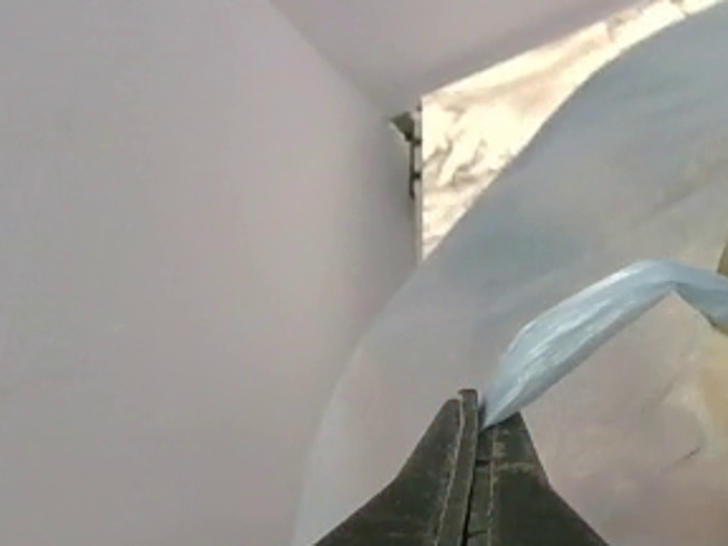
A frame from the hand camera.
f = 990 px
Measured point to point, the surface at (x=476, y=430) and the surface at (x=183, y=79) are 42.8 cm apart.
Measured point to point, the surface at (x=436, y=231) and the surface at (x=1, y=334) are 30.3 cm apart.
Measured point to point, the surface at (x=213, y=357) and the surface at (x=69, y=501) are 11.2 cm apart.
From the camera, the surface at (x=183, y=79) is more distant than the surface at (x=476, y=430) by 39.7 cm.
